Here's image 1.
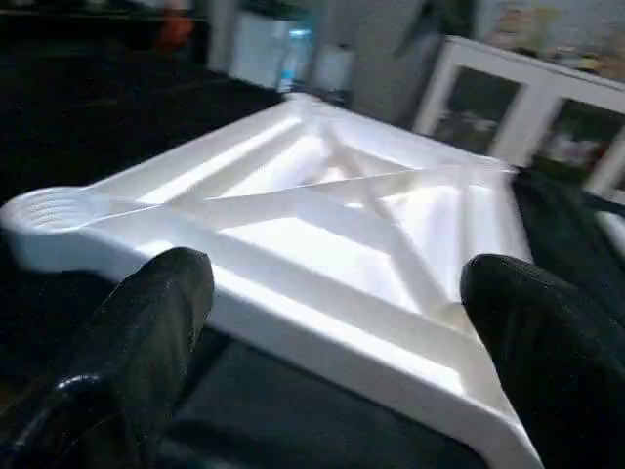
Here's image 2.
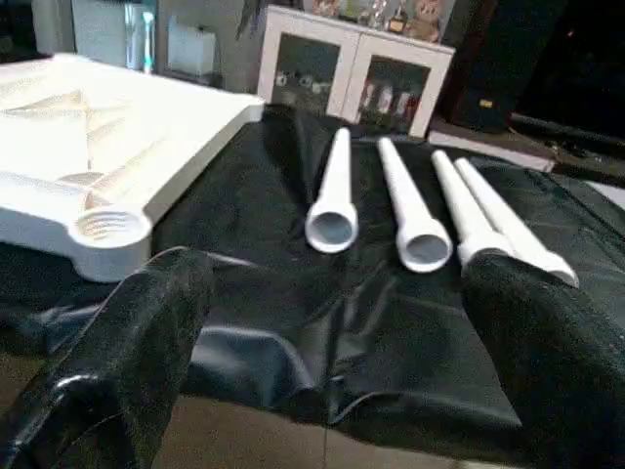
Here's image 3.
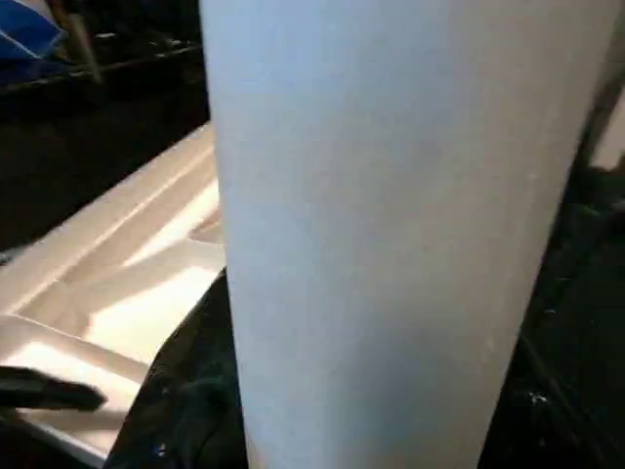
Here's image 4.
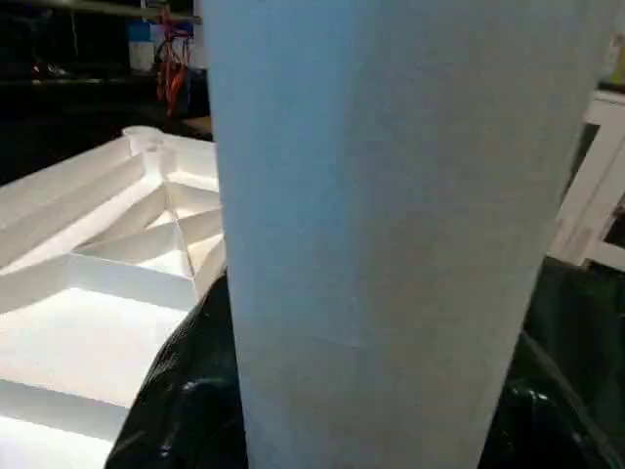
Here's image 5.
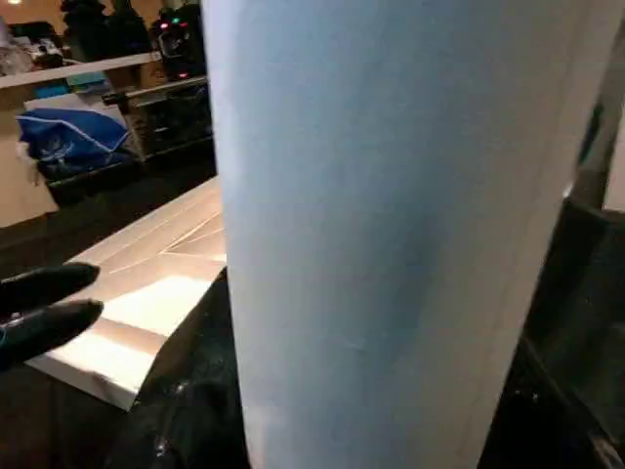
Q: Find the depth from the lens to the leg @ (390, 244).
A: 4.9 cm
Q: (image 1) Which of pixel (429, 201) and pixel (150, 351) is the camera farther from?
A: pixel (429, 201)
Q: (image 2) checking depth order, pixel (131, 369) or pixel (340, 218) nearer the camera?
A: pixel (131, 369)
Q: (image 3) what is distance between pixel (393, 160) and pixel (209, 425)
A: 5.2 cm
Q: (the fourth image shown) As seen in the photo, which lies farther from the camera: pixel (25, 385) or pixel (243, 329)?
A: pixel (25, 385)
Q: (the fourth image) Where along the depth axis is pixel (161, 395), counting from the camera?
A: 6.3 cm
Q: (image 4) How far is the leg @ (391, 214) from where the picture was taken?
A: 4.7 cm
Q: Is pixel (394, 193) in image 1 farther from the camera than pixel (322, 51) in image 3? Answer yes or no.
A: yes
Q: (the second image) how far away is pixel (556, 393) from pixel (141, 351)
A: 7.2 cm
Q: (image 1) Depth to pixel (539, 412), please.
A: 7.9 cm
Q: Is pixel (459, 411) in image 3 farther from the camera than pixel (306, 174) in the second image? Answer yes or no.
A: no
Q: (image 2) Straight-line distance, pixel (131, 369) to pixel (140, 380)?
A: 0.4 cm
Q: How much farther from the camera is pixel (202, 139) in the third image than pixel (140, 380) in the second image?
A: 48.9 cm
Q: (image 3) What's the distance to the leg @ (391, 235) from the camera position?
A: 4.8 cm
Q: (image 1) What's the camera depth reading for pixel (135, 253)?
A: 23.9 cm
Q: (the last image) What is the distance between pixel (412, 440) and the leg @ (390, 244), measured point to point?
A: 3.6 cm
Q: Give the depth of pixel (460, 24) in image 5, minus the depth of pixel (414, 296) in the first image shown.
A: -26.5 cm
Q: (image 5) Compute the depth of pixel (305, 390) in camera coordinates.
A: 6.1 cm
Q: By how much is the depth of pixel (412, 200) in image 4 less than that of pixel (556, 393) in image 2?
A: 2.2 cm
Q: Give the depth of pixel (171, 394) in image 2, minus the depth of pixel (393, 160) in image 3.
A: 3.0 cm
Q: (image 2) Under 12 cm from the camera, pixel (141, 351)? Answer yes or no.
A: yes
